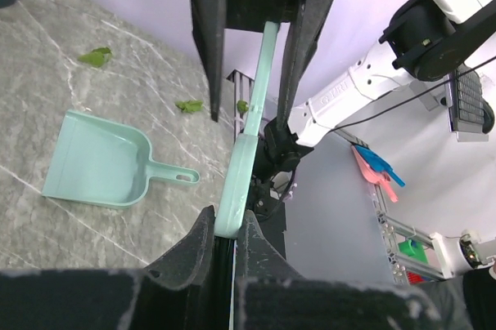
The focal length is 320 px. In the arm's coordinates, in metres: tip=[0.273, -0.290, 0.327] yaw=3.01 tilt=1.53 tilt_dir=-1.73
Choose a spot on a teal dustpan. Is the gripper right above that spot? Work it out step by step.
Teal dustpan: pixel (102, 164)
Where the gripper would land: (78, 329)
Offset right in the image ≈ -0.033 m (measured in the arm's xy plane; from this camera angle, the point appears right of the landing spot)
Offset up in the image ≈ 0.218 m
Image right, in the arm's axes = (cos(yaw), sin(yaw)) = (cos(3.01), sin(3.01)) = (-0.991, 0.131)
Image up, in the arm's axes = (-sin(yaw), cos(yaw)) = (-0.131, -0.991)
Move = offset right × image right + offset up × image up = -0.033 × (-0.991, 0.131) + 0.218 × (-0.131, -0.991) = (0.004, -0.220) m
Goal = tip + move = (0.273, -0.290) + (0.004, -0.220) = (0.277, -0.510) m
Length of the move = √(0.004² + (-0.220)²) = 0.220 m
Lined up (within 0.02 m)? 0.220 ≥ 0.02, so no
